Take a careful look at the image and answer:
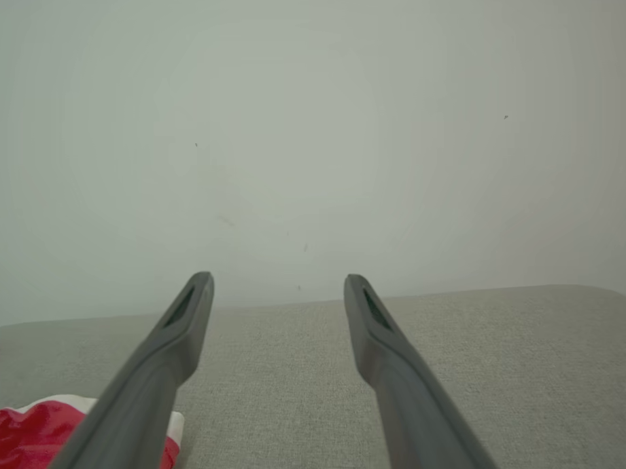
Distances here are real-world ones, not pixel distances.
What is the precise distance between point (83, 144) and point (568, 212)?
37.49 inches

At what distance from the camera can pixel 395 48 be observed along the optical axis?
0.561 m

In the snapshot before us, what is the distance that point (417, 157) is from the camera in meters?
0.614

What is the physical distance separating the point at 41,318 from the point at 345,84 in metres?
0.962

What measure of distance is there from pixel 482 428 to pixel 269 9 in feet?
2.093

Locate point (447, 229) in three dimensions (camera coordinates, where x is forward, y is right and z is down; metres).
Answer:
(0.655, 0.253, -0.009)

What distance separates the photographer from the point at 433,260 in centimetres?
67.9

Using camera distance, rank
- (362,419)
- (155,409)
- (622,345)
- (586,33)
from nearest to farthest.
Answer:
(155,409) → (362,419) → (622,345) → (586,33)

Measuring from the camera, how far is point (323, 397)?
0.934 feet

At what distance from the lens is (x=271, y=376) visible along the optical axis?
0.315 m

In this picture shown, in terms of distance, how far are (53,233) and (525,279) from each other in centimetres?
103.6

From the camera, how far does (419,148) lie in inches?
23.98

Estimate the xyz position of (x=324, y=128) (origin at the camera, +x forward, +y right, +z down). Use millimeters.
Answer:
(611, 20, -193)

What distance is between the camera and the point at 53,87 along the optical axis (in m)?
0.624

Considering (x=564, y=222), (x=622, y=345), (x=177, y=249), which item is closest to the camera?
(x=622, y=345)

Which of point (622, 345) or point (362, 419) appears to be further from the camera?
point (622, 345)

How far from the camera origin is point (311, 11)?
21.79 inches

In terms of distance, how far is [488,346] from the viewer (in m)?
0.330

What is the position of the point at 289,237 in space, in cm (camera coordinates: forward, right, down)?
(68.9, -5.0, 0.8)

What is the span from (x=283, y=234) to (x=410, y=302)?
322 mm

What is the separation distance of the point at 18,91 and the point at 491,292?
94.5 centimetres

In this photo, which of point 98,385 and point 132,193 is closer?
point 98,385

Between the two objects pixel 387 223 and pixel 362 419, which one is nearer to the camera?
pixel 362 419
